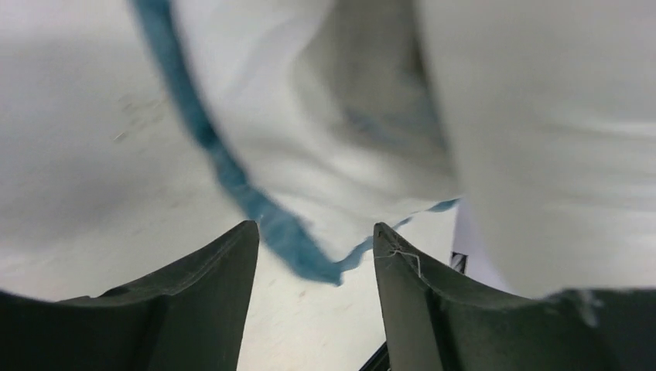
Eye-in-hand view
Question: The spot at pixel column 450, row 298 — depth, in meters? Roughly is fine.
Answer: It's roughly 0.06 meters from the lens.

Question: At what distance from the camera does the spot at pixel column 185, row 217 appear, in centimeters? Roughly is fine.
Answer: It's 20 centimeters away.

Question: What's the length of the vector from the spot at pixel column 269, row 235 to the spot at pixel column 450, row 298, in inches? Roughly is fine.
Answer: Roughly 8 inches.

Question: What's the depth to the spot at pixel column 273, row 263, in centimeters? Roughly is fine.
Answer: Close to 27 centimeters.

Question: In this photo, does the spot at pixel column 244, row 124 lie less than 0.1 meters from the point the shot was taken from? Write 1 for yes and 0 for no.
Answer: 0

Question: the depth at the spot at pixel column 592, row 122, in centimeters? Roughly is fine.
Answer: Approximately 13 centimeters.

